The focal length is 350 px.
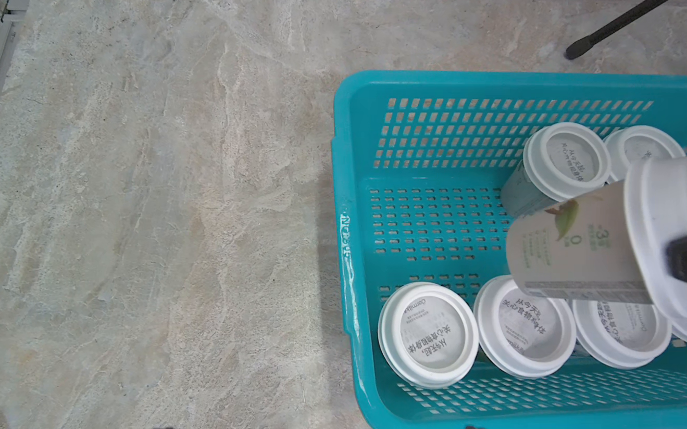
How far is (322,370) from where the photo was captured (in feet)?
0.977

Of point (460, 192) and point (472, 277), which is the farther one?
point (460, 192)

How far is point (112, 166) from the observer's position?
0.347m

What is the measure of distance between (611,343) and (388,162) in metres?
0.226

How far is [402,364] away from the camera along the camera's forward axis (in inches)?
9.32

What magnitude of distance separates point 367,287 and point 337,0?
0.359 meters

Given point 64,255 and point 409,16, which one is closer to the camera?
point 64,255

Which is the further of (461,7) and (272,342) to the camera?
(461,7)

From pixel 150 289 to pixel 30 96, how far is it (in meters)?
0.254

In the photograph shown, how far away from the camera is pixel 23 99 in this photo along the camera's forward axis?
0.366 m

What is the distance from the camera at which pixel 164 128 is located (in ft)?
1.220

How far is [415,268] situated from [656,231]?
0.201m

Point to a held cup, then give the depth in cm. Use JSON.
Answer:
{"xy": [577, 250], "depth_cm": 19.1}

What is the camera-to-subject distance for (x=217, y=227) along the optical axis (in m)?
0.336

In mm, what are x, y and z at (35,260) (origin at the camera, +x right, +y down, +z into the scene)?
(-283, 40, 302)

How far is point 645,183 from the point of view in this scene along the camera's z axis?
0.167m

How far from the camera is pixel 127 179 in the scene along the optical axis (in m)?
0.344

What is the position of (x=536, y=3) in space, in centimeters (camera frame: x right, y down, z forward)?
(26.4, -26.9, 52.1)
